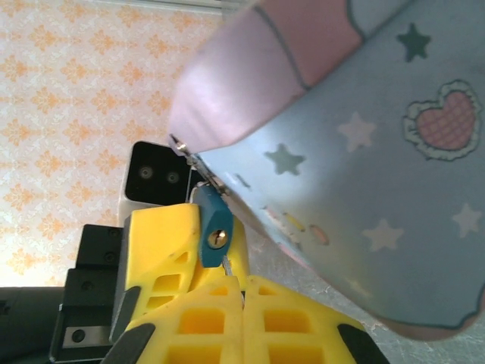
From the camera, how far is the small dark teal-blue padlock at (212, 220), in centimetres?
11.0
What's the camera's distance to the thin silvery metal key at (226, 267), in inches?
4.7
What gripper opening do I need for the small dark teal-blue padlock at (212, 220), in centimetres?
1.2
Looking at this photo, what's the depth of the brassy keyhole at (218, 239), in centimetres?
11.2
